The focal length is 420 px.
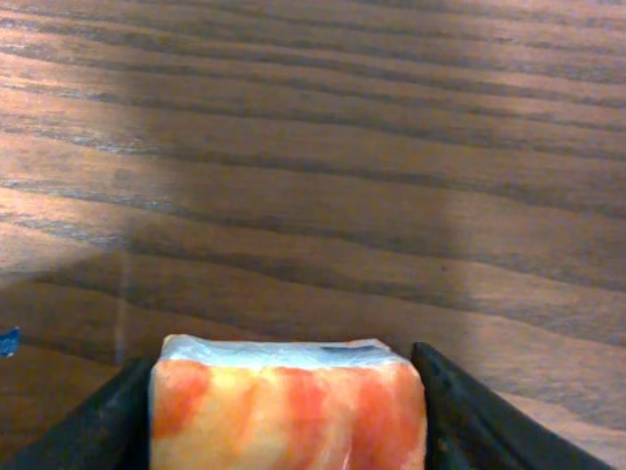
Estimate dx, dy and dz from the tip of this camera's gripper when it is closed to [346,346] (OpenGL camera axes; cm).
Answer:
(1.7, 0.8, -0.6)

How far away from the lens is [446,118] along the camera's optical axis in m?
0.111

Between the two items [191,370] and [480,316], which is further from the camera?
[480,316]

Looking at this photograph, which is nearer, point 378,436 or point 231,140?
point 378,436

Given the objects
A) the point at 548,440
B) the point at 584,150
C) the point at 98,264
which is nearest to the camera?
the point at 548,440

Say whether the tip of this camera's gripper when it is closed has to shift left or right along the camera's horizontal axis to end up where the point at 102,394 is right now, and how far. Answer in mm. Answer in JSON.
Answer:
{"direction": "left", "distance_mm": 27}

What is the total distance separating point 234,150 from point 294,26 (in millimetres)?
35

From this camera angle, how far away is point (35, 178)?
9.4cm

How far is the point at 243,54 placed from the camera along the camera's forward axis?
0.340ft

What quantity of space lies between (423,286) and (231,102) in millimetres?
65

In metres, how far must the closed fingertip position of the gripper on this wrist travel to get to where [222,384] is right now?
0.028

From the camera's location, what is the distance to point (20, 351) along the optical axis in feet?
0.296

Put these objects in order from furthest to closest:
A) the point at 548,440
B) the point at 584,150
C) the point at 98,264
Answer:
the point at 584,150
the point at 98,264
the point at 548,440

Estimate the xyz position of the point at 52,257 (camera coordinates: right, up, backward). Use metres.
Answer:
(-0.061, -0.005, -0.093)

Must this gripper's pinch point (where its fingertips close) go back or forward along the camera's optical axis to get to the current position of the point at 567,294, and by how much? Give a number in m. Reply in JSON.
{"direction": "forward", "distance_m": 0.019}

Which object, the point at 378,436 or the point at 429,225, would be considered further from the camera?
the point at 429,225

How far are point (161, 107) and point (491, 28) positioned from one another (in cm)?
8.8

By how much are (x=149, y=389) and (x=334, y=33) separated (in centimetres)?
9.3

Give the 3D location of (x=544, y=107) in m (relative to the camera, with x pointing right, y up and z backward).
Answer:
(0.060, 0.033, -0.116)

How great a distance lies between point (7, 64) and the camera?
0.309ft

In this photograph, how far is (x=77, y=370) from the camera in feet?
0.302

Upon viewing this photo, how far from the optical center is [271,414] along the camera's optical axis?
0.235 ft

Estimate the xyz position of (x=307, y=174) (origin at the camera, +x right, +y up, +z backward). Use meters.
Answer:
(-0.002, 0.015, -0.104)

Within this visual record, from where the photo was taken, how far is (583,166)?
0.117 metres

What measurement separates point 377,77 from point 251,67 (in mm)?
32

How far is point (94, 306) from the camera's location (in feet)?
0.308
